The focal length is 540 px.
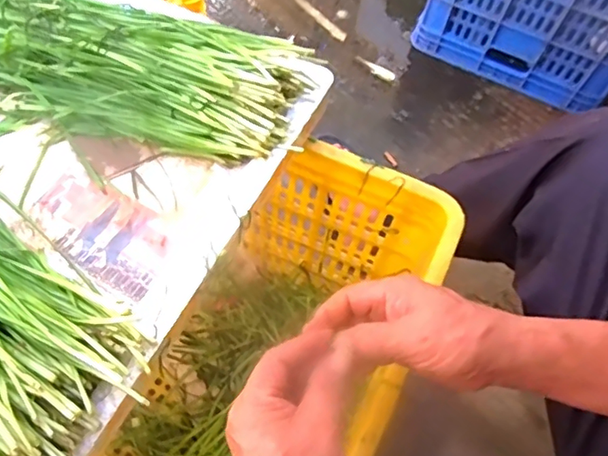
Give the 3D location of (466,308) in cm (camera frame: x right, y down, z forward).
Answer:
(11.0, 5.5, 37.1)

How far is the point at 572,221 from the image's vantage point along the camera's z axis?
522 mm

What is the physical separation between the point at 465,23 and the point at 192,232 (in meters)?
0.828

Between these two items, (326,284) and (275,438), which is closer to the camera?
(275,438)

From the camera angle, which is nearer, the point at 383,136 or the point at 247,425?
the point at 247,425

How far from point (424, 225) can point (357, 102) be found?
0.537m

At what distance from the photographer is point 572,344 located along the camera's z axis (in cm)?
36.6

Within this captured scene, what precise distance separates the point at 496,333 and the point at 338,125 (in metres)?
0.727

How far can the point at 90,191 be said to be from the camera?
51.6 cm

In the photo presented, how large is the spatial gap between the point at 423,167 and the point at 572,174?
503 millimetres

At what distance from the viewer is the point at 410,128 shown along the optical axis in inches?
42.57

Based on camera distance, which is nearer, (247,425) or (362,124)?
(247,425)

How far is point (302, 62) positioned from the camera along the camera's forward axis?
569mm

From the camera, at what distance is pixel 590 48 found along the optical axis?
3.363 ft

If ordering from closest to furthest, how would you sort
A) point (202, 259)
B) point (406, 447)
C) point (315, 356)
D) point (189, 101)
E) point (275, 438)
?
1. point (275, 438)
2. point (315, 356)
3. point (202, 259)
4. point (189, 101)
5. point (406, 447)

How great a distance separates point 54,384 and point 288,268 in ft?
1.662

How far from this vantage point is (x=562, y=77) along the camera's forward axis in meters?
1.088

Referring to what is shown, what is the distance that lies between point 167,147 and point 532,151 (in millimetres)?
382

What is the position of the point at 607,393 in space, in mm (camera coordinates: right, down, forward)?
(201, 111, 369)

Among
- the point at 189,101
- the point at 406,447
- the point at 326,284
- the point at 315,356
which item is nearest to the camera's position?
the point at 315,356

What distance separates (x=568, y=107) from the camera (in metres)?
1.121

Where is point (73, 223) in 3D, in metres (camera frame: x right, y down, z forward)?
(-0.221, -0.004, 0.498)

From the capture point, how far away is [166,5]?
3.428 feet
